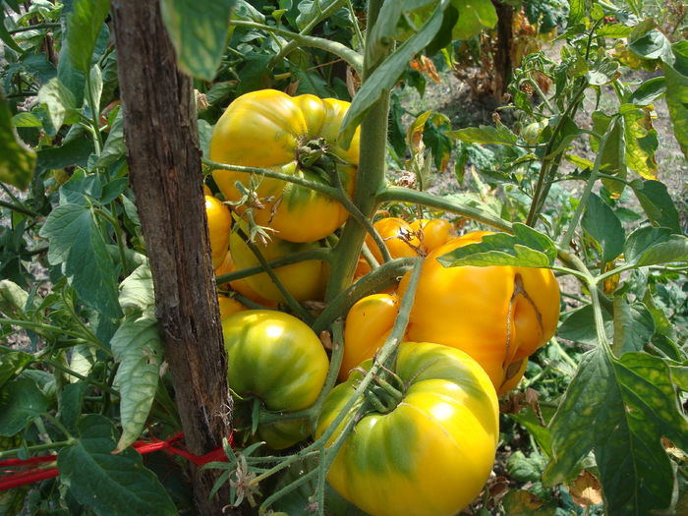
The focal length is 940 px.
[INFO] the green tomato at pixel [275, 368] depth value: 578 mm
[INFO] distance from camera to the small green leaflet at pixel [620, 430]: 509 mm
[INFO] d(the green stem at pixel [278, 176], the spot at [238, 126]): 51 mm
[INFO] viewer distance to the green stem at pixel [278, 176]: 579 mm
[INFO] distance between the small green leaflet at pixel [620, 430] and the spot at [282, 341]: 208 mm
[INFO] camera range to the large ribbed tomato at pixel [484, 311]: 583 mm
